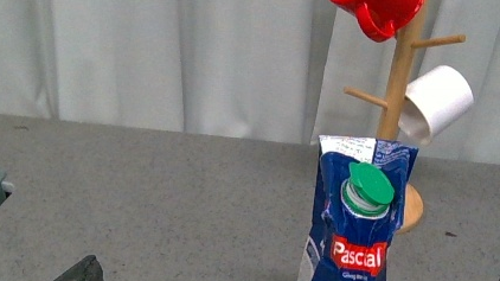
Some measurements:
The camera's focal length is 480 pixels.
Estimate the cup at column 438, row 96's real width, not how big it looks in the image.
Answer:
About 8.6 cm
The cup at column 438, row 96 is how far from the camera?
Answer:
About 51.7 cm
